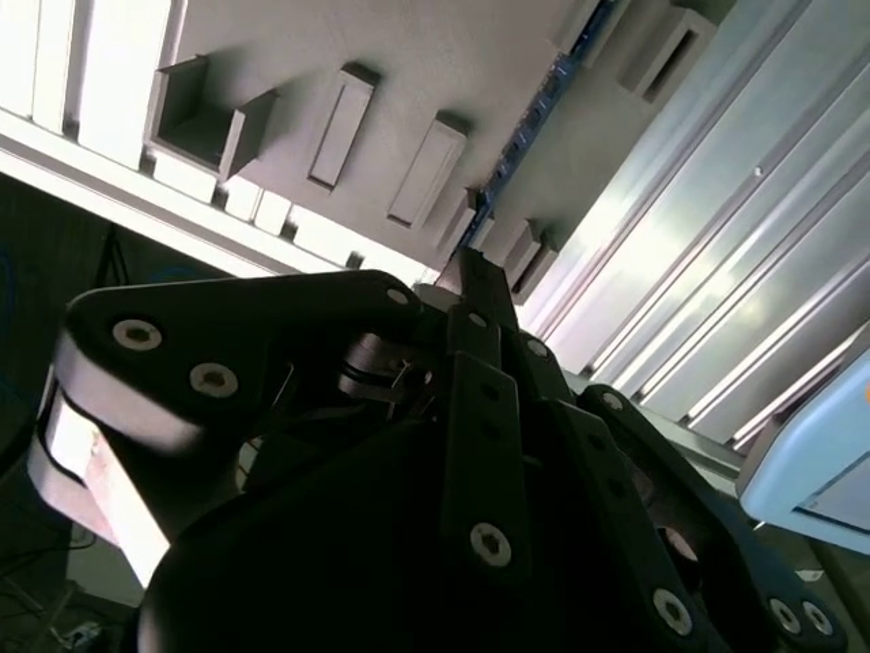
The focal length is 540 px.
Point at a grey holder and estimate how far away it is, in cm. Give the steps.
Location: (215, 146)
Endpoints: (153, 90), (260, 142)
Span in the image = √((260 − 153)² + (142 − 90)²) = 119 px
Physical span ≈ 4.9 cm
Depth = focal length × physical span ÷ span in the image = 540 × 4.9 ÷ 119 = 22.2 cm
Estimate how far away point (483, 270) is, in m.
0.162
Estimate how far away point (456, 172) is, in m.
0.266
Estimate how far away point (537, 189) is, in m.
0.269
